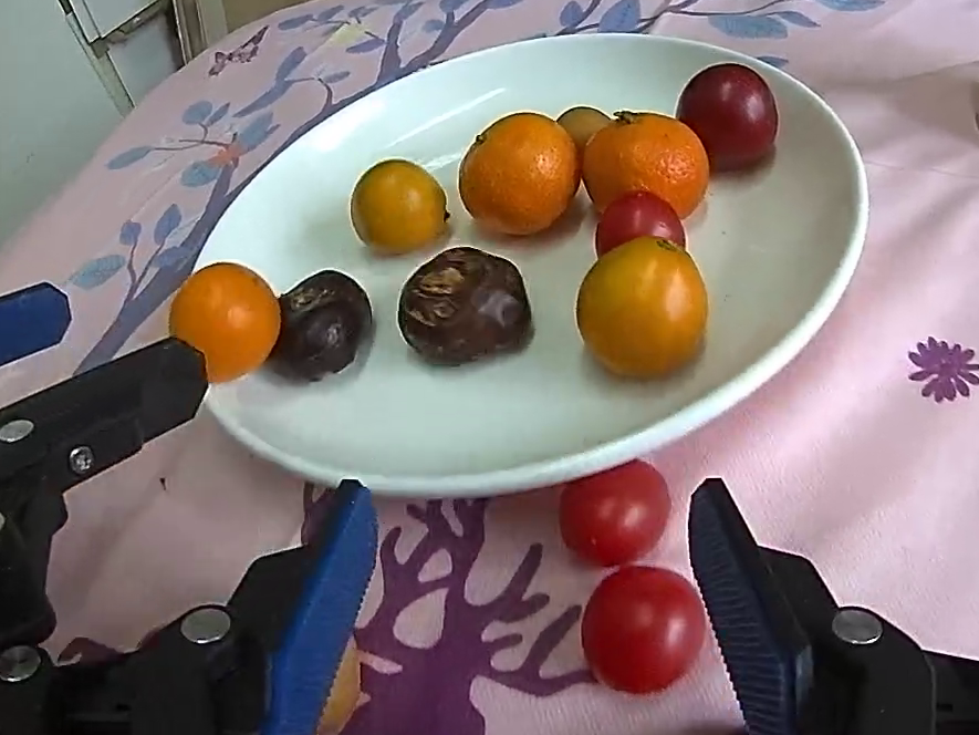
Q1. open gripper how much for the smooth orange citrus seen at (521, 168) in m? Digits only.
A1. 0.045

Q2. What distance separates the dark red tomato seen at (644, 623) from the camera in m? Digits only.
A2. 0.140

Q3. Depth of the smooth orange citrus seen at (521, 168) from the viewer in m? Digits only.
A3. 0.234

